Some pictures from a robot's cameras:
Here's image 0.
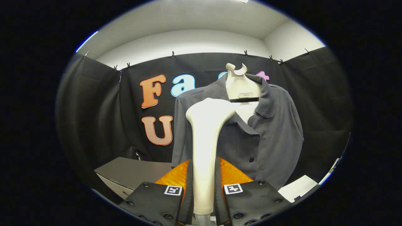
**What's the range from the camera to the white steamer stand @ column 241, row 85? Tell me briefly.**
That's 29.2 cm.

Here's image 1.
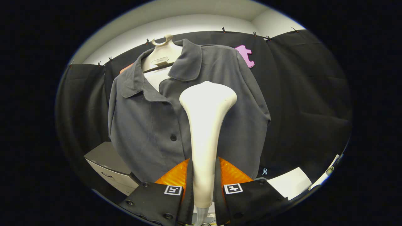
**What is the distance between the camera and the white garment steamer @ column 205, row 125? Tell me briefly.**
13.1 cm from the camera.

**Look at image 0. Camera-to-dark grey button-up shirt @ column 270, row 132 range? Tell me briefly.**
Depth: 26.6 cm.

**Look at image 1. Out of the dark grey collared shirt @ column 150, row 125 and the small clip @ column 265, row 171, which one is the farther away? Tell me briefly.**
Looks like the small clip.

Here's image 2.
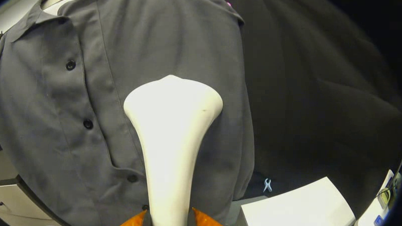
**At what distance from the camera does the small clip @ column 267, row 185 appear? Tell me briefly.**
That's 119.1 cm.

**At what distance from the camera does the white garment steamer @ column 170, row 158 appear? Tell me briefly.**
Maybe 12.4 cm.

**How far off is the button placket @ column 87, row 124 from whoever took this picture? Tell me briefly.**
18.5 cm, roughly.

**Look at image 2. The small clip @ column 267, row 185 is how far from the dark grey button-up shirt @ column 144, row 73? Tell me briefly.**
I'd say 139.3 cm.

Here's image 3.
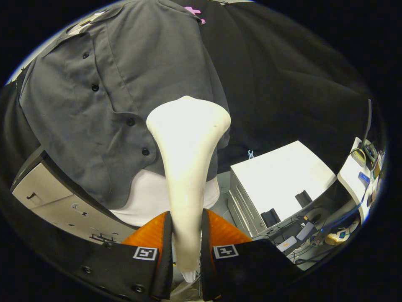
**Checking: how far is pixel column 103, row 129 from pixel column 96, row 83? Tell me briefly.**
Looks like 10.9 cm.

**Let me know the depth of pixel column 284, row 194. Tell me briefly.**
Pixel column 284, row 194 sits about 51.7 cm away.

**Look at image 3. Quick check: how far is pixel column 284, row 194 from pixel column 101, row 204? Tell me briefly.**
Somewhere around 71.6 cm.

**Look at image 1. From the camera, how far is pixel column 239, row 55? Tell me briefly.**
Depth: 20.4 cm.

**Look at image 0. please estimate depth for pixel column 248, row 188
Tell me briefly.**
Roughly 5.6 cm from the viewpoint.

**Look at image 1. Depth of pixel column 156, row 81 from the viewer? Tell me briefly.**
The depth is 21.5 cm.

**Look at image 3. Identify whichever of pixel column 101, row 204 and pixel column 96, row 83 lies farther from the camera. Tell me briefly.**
It would be pixel column 101, row 204.

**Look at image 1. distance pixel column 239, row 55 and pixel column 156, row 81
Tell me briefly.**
The distance is about 22.1 cm.

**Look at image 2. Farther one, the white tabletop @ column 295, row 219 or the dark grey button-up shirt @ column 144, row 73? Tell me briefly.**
My answer is the white tabletop.

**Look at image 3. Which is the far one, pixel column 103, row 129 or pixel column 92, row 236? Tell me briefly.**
Farther: pixel column 92, row 236

